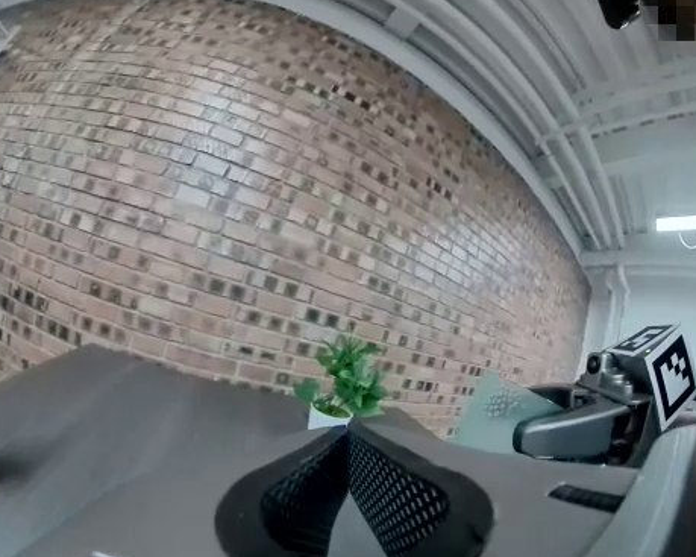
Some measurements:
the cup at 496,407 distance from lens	0.135 m.
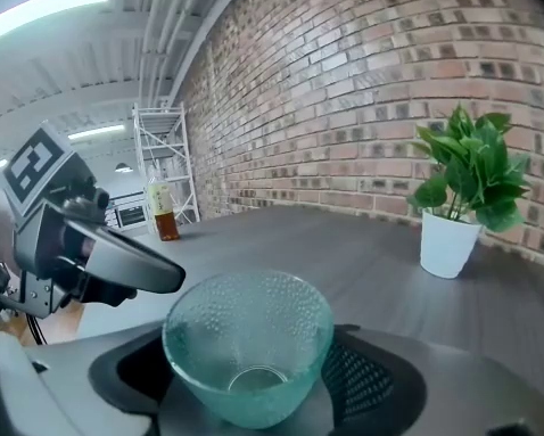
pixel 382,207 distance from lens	0.561 m.
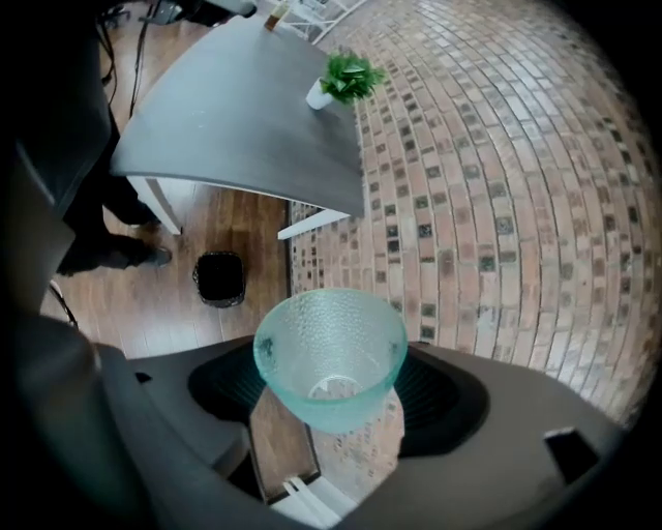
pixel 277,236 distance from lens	1.160 m.
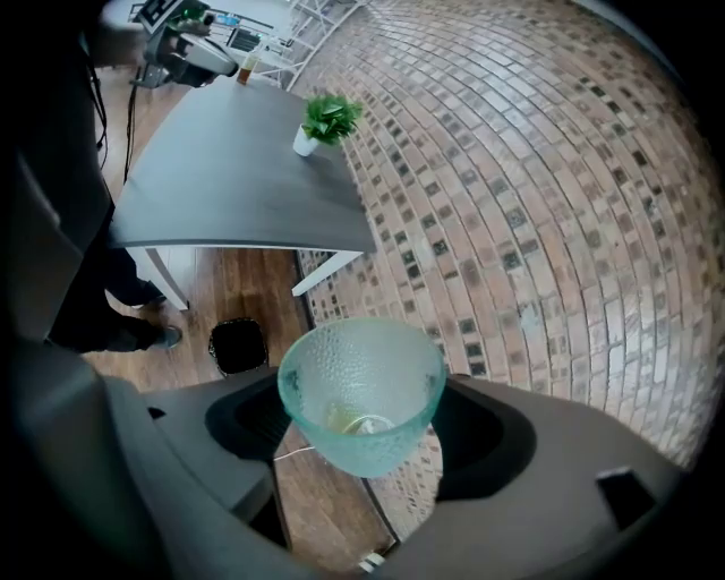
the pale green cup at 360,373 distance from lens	0.102 m.
